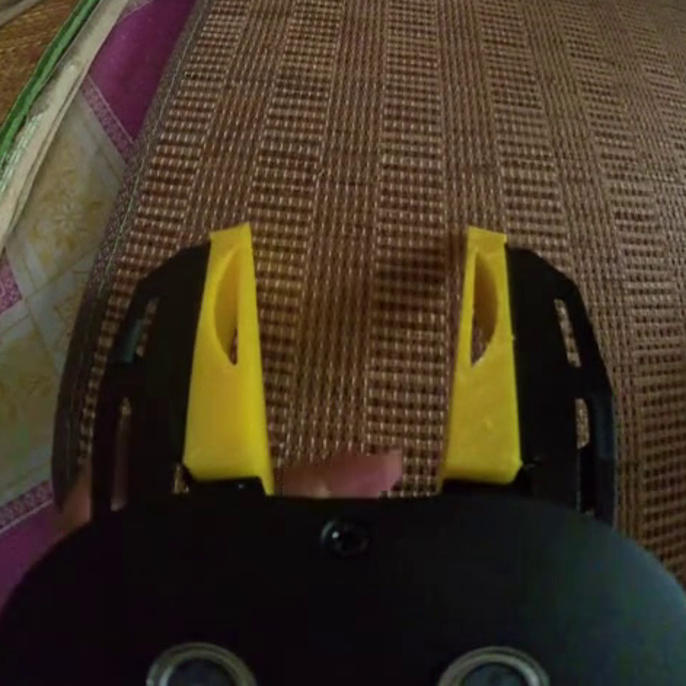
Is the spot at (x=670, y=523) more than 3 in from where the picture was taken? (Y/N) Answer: Y.
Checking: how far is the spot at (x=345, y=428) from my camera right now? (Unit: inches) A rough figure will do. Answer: 8 in.
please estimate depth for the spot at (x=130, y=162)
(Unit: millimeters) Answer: 224 mm.
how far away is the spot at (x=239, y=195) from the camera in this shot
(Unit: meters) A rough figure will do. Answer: 0.22 m.
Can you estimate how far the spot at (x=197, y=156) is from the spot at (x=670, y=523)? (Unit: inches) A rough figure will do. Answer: 14 in.
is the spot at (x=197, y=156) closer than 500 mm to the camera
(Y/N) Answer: Y.
